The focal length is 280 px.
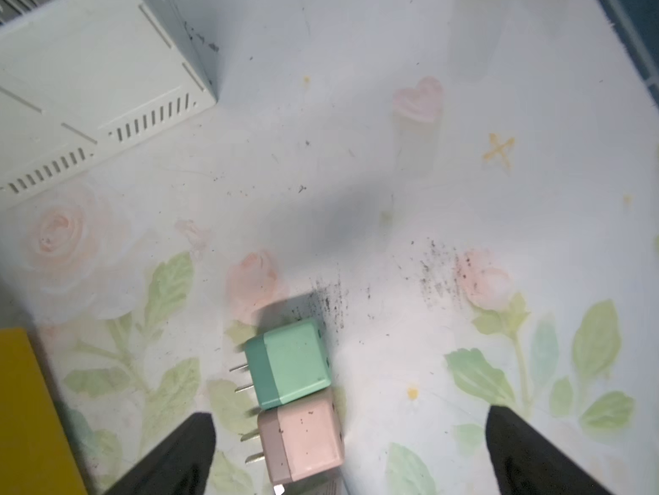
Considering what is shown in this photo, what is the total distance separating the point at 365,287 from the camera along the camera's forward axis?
204 mm

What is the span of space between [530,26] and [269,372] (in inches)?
12.03

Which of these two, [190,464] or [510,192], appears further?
[510,192]

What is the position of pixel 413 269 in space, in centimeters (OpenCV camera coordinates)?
(6.1, 1.5, 20.3)

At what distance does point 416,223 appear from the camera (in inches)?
8.14

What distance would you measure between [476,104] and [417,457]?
241mm

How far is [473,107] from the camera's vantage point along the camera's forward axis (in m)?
0.215

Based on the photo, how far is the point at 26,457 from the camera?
0.554 feet

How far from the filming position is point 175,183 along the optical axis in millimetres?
219

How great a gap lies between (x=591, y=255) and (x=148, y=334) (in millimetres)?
323

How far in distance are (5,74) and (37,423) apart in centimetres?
18.6

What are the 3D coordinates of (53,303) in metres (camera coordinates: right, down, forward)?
(-0.200, 0.038, 0.214)

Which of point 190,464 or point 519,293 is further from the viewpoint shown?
point 519,293

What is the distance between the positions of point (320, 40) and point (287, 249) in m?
0.154

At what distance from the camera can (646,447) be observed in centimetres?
18.1

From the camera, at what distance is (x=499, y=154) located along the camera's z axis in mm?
210

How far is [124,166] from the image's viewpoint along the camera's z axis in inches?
8.78

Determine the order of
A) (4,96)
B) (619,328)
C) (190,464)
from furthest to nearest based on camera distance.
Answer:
(619,328)
(4,96)
(190,464)

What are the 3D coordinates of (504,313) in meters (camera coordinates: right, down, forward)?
(0.124, 0.044, 0.196)

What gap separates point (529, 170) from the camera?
20.7 cm

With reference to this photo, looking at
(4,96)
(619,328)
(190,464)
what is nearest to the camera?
(190,464)

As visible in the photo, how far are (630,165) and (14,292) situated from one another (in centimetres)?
46.2

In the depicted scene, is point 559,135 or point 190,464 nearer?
point 190,464
